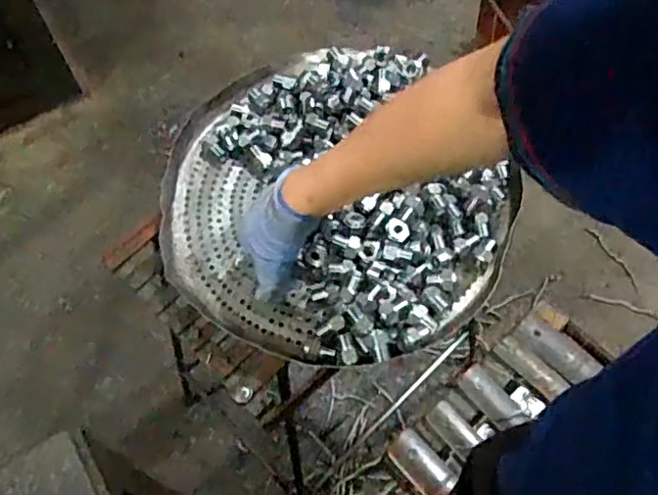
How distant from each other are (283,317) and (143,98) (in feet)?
4.063

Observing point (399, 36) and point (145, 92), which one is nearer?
point (145, 92)

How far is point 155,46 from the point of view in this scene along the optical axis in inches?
72.61

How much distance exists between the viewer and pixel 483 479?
17.24 inches

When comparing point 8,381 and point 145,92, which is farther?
point 145,92

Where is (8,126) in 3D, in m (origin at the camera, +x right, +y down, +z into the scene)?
(-0.858, -0.323, 1.671)

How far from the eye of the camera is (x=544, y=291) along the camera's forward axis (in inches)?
52.16

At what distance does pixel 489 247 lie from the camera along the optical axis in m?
0.609

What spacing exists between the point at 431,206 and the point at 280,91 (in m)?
0.236

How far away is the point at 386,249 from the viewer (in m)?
0.602

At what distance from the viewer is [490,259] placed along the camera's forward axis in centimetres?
60.7

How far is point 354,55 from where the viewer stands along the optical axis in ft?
2.438

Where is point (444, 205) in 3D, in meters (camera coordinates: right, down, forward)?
(0.117, -0.043, 0.623)

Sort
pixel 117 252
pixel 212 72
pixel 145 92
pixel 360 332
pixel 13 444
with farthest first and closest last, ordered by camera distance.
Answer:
pixel 212 72 → pixel 145 92 → pixel 13 444 → pixel 117 252 → pixel 360 332

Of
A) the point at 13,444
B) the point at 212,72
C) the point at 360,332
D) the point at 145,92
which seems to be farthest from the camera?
the point at 212,72

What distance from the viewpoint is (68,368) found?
51.82 inches

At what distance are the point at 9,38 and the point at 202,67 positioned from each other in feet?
1.745

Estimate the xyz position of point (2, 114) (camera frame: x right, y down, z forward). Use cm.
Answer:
(-85.8, -35.0, 164.2)

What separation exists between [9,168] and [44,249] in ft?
0.920

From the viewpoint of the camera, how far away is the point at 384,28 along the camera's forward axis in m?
1.885

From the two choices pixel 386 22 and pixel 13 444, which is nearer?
pixel 13 444

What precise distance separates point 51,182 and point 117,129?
22.0cm

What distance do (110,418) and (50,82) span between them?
901 millimetres
